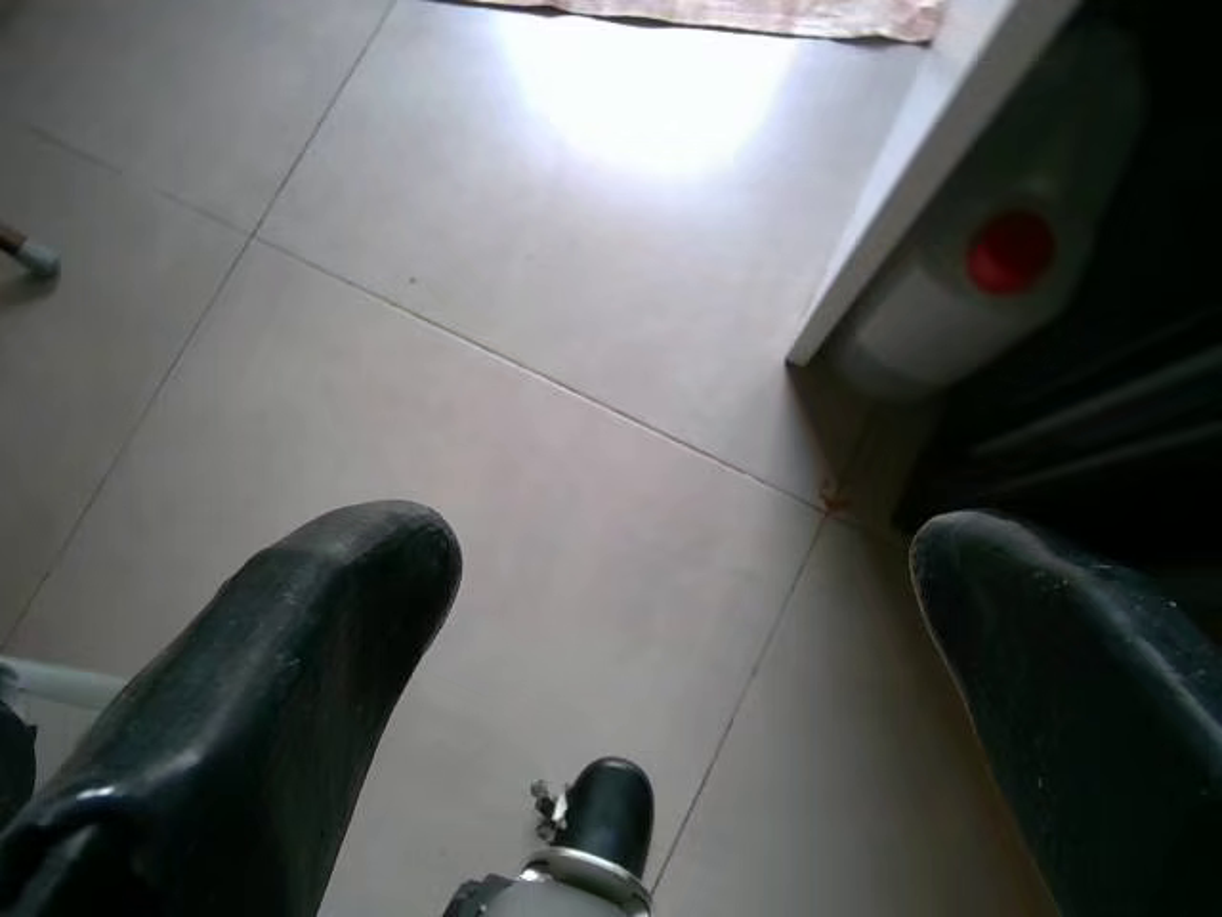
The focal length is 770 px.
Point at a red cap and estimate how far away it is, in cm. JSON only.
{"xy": [1012, 253], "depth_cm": 42.3}
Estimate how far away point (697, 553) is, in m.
0.643
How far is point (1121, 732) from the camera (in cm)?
6.4
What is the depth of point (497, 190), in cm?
70.6
